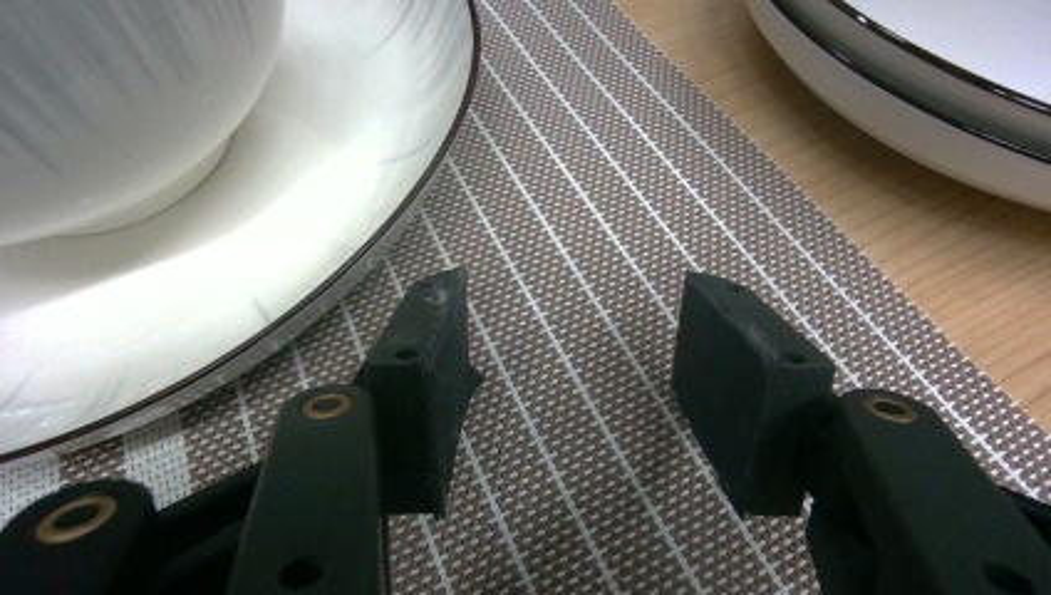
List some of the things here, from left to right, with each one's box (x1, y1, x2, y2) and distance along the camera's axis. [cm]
1. white bowl: [0, 0, 283, 245], 8.1 cm
2. white plate: [0, 0, 478, 461], 14.4 cm
3. striped woven placemat: [0, 0, 1051, 593], 14.0 cm
4. white plate: [749, 0, 1051, 208], 10.0 cm

